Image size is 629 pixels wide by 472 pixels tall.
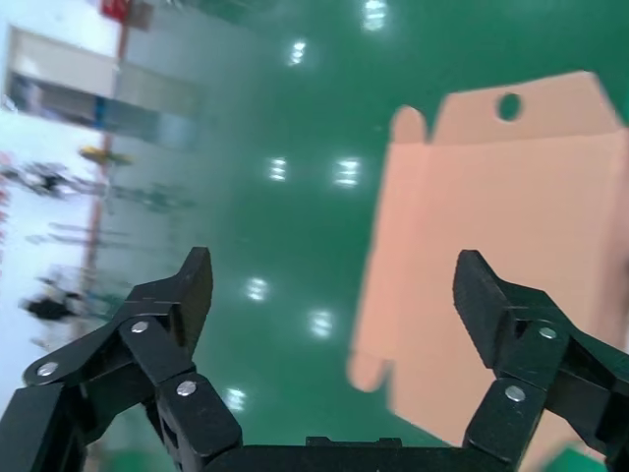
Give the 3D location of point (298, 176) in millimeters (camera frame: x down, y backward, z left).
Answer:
(-96, -696, 26)

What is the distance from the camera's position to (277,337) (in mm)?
696

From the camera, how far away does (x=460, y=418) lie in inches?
15.97

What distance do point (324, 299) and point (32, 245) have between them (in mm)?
3388

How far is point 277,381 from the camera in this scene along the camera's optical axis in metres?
0.693

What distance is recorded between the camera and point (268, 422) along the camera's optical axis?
70.7 cm

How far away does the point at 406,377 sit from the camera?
46.8cm

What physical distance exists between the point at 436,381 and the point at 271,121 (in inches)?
21.55

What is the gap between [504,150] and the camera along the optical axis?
0.407 meters

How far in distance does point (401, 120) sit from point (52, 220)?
135.48 inches

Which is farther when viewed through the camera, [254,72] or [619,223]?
[254,72]

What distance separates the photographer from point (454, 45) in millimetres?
474

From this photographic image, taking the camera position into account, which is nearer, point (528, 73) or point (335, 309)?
point (528, 73)

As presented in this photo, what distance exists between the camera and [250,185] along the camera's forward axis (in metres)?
0.829

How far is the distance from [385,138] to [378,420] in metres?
0.345

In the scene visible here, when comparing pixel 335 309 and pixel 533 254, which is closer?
pixel 533 254

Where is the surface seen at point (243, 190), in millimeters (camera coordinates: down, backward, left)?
(-91, -852, 142)

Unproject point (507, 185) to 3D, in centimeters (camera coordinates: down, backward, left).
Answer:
(-4.7, -39.9, -18.0)

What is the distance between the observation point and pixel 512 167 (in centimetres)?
39.8

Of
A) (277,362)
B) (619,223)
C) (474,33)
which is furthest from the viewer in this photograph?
(277,362)

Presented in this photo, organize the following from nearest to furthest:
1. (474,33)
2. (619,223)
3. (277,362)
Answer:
1. (619,223)
2. (474,33)
3. (277,362)

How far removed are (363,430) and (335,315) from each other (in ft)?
0.487

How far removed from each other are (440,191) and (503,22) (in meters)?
0.177
